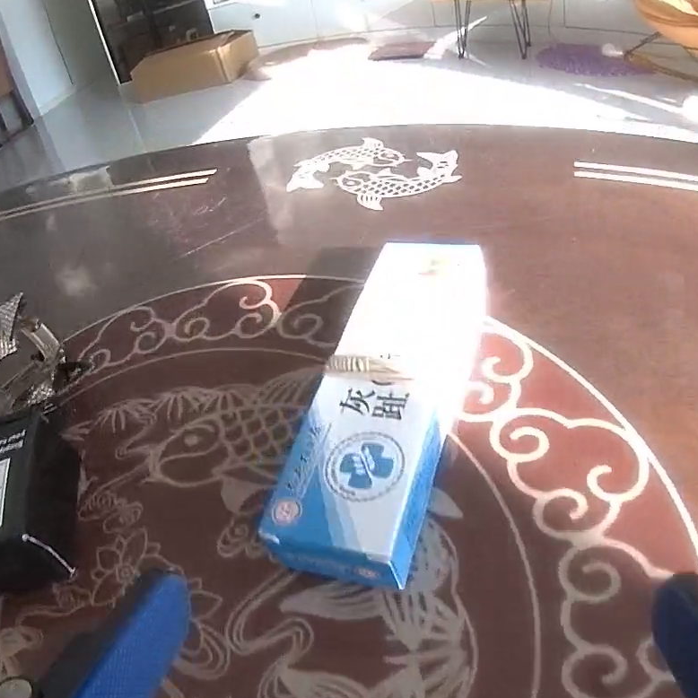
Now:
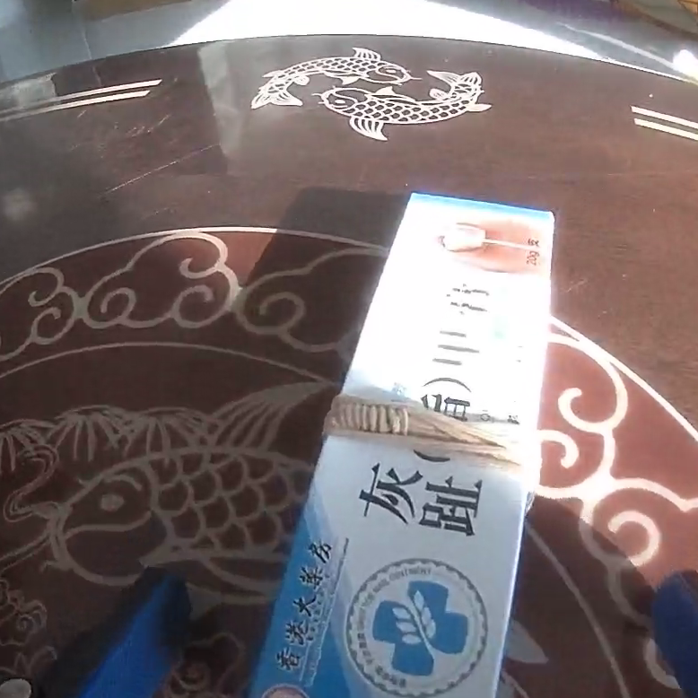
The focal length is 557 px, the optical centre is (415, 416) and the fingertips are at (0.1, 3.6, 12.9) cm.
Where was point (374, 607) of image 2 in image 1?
[341, 456]
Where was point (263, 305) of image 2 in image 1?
[295, 322]
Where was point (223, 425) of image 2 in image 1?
[268, 392]
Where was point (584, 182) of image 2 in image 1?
[521, 226]
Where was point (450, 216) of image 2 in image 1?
[410, 254]
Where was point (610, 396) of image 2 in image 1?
[520, 360]
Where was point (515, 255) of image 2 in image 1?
[447, 274]
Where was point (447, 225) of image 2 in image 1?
[405, 260]
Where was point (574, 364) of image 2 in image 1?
[497, 343]
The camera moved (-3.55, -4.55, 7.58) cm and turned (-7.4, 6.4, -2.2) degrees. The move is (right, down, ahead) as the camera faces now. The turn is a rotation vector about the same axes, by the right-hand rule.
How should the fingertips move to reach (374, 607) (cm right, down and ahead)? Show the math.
In image 1: (341, 456)
Lens distortion: small
Without the rotation = (341, 456) rotated by (7.4, -6.4, 2.2) degrees = (276, 380)
Parallax in y = 380 - 607 = -227 px
Pixels from centre = 380 - 416 = -36 px
Depth = (focal length * move down - pixels from centre * move ahead) / parallax = (557 * (-4.55) - (-36) * 7.58) / (-227) = (-2534.35 - (-272.88)) / (-227) = -2261.47 / (-227) = 10.0 cm
Right of the camera ~ -0.8 cm
Down from the camera ~ 3.6 cm
Offset = (right, down, depth) - fingertips = (-0.8, 3.6, 10.0) - (0.1, 3.6, 12.9) = (-0.9, 0.0, -2.9) cm
Is that point where the fingertips would close? maybe
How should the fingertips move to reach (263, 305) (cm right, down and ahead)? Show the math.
In image 1: (295, 322)
Lens distortion: small
Without the rotation = (295, 322) rotated by (7.4, -6.4, 2.2) degrees = (228, 235)
Parallax in y = 235 - 305 = -70 px
Pixels from centre = 235 - 416 = -181 px
Depth = (focal length * move down - pixels from centre * move ahead) / parallax = (557 * (-4.55) - (-181) * 7.58) / (-70) = (-2534.35 - (-1371.98)) / (-70) = -1162.37 / (-70) = 16.6 cm
Right of the camera ~ -4.7 cm
Down from the camera ~ -3.5 cm
Offset = (right, down, depth) - fingertips = (-4.7, -3.5, 16.6) - (0.1, 3.6, 12.9) = (-4.8, -7.1, 3.7) cm
Is that point where the fingertips would close? no
